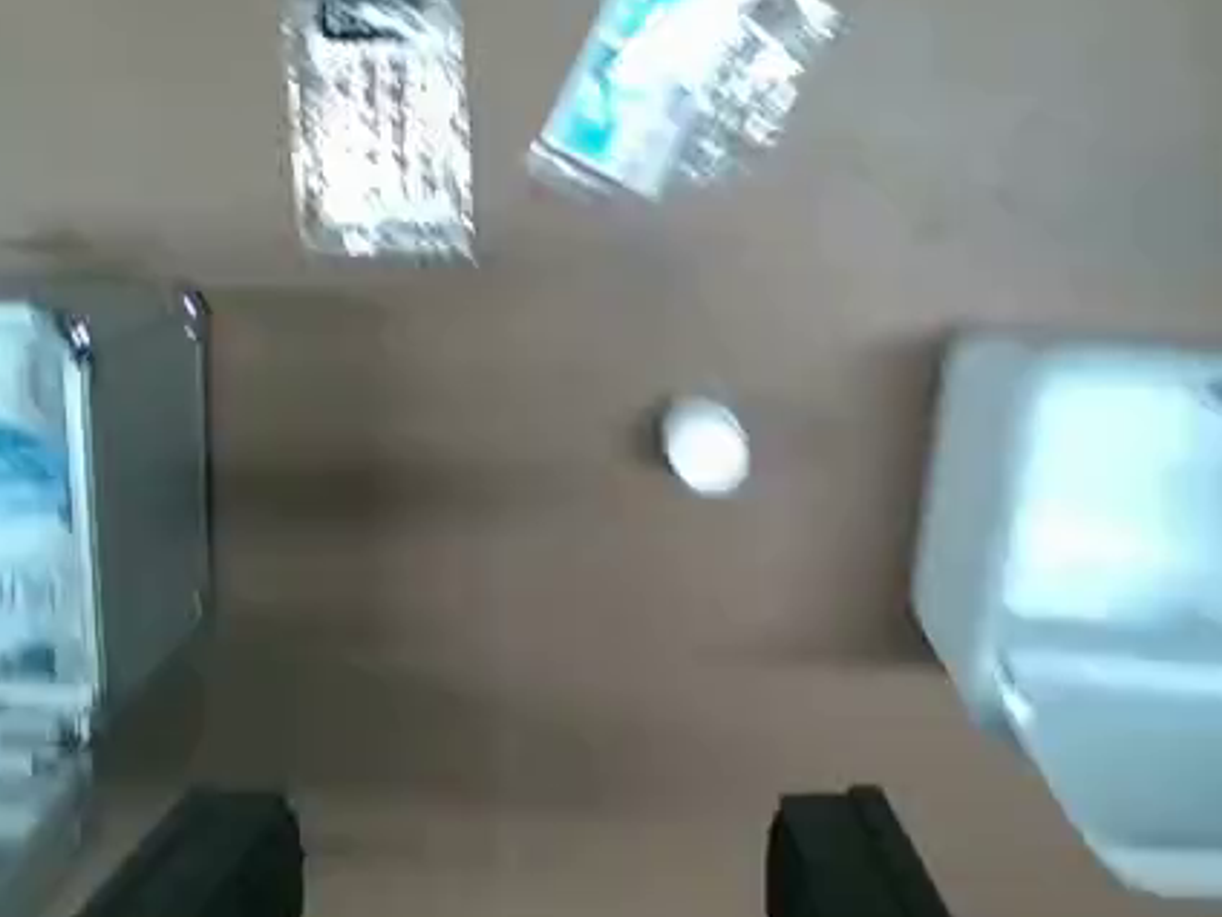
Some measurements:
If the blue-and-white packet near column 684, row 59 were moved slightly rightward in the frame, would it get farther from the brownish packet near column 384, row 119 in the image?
yes
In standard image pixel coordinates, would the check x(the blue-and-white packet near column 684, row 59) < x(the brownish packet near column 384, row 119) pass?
no
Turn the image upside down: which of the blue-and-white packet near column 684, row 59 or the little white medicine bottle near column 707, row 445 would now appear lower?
the blue-and-white packet
